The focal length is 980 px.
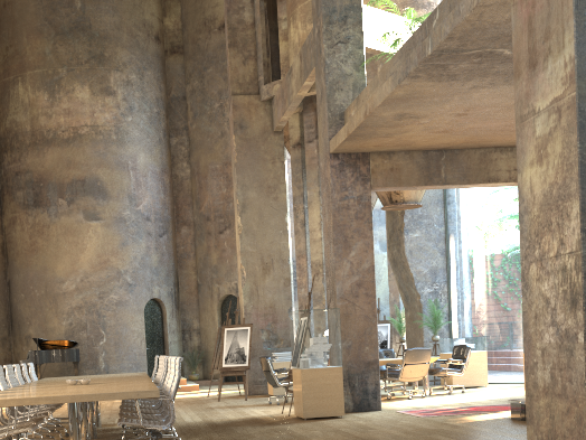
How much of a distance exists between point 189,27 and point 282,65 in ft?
31.0

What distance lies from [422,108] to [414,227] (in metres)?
9.46

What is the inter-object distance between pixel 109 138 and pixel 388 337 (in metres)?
9.82

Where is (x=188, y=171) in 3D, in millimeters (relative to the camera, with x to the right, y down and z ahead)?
(-3149, -1402, 30226)

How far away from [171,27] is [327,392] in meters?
19.3

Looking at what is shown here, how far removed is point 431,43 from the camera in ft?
33.5

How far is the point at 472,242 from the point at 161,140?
10565 mm

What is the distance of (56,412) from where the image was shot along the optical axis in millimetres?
18741

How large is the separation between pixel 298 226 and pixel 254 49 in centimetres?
394

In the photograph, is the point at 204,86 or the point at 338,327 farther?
the point at 338,327

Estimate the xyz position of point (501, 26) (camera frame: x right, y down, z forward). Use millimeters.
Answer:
(1886, -1710, 9558)

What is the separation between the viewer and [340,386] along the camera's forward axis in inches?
539

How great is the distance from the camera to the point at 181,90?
100 ft

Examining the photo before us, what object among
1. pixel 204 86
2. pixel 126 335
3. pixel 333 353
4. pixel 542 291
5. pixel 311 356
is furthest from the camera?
pixel 333 353

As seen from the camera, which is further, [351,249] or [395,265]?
[395,265]

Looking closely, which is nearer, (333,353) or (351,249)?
(351,249)

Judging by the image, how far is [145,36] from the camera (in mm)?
29432

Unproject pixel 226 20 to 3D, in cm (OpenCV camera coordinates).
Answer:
(-146, -419, 2238)

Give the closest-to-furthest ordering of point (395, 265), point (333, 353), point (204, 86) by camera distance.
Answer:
point (395, 265) → point (204, 86) → point (333, 353)

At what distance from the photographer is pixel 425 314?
852 inches

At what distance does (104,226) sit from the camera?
1090 inches

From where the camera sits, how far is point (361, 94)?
14.1 m

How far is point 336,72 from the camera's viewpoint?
49.9ft
